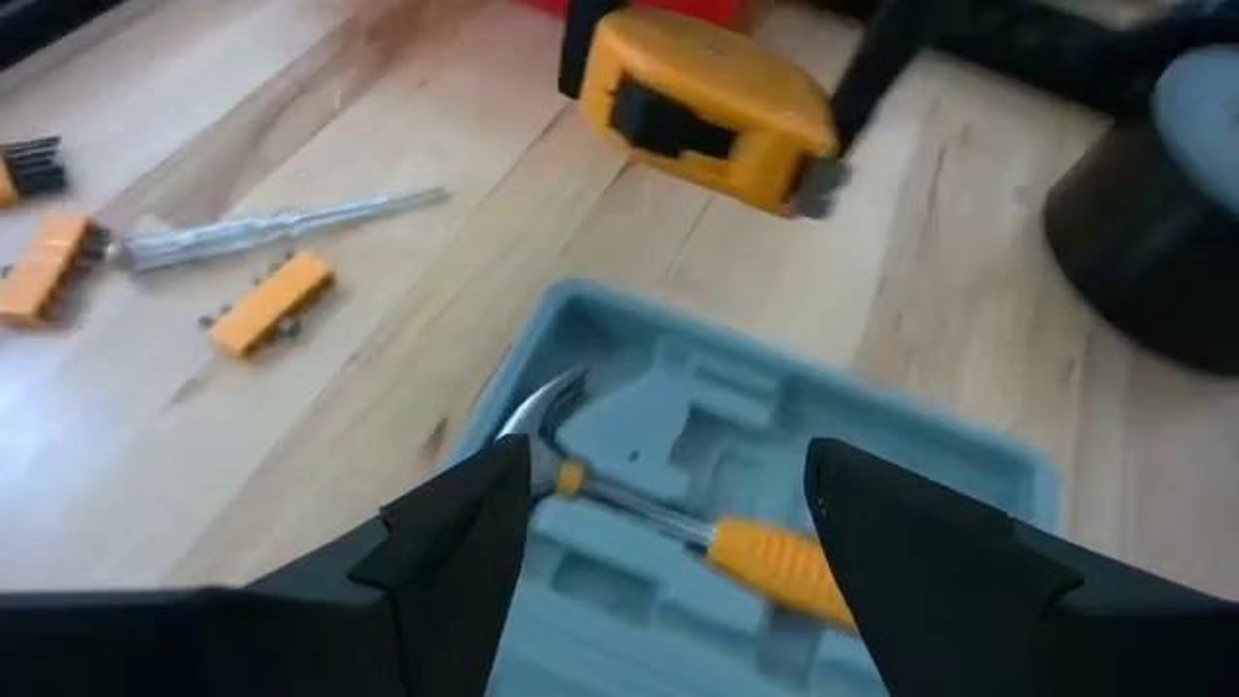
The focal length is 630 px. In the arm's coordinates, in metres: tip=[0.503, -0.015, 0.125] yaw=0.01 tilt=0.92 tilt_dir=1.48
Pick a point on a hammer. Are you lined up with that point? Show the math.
Hammer: pixel (659, 514)
Where the gripper would land if it went straight down: (612, 594)
Error right in the picture ≈ 0.015 m
Error up in the picture ≈ 0.025 m
Picture right, in the arm's axes = (cos(yaw), sin(yaw)) = (cos(0.01), sin(0.01)) = (1.000, 0.010)
Picture up, in the arm's axes = (-sin(yaw), cos(yaw)) = (-0.010, 1.000)
Move = error right * picture right + error up * picture up = 0.015 * (1.000, 0.010) + 0.025 * (-0.010, 1.000) = (0.015, 0.025) m
Goal = tip + move = (0.503, -0.015) + (0.015, 0.025) = (0.518, 0.010) m
Length of the move = sqrt(0.015^2 + 0.025^2) = 0.029 m
Lined up (within 0.02 m)? 0.029 >= 0.02, so no
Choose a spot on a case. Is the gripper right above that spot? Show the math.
Case: pixel (635, 417)
Where the gripper would land if it went straight down: (612, 594)
Error right in the picture ≈ 0.008 m
Error up in the picture ≈ 0.061 m
Picture right, in the arm's axes = (cos(yaw), sin(yaw)) = (cos(0.01), sin(0.01)) = (1.000, 0.010)
Picture up, in the arm's axes = (-sin(yaw), cos(yaw)) = (-0.010, 1.000)
Move = error right * picture right + error up * picture up = 0.008 * (1.000, 0.010) + 0.061 * (-0.010, 1.000) = (0.007, 0.061) m
Goal = tip + move = (0.503, -0.015) + (0.007, 0.061) = (0.510, 0.046) m
Length of the move = sqrt(0.007^2 + 0.061^2) = 0.061 m
Lined up (within 0.02 m)? 0.061 >= 0.02, so no
